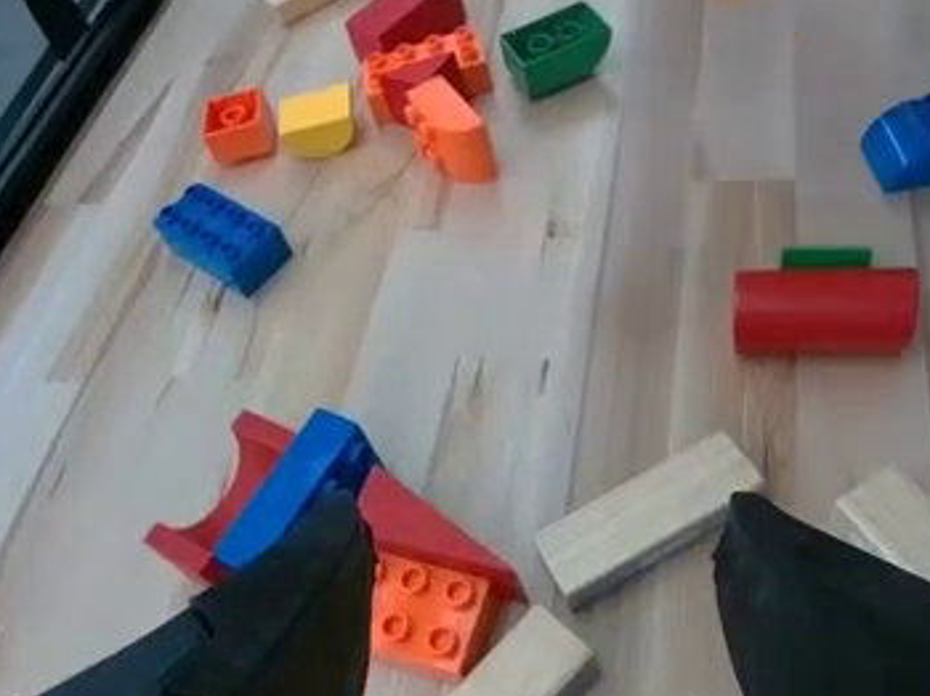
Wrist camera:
Prompt: How wide do my fingers need to spread to hold the red cylinder (mm)? Return JSON.
Response: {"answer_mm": 29}

Prompt: Measure longest side of the red cylinder. Measure in mm. Return JSON.
Response: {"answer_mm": 60}

Prompt: Estimate depth: the orange block. Measure in mm. Return JSON.
Response: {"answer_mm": 276}

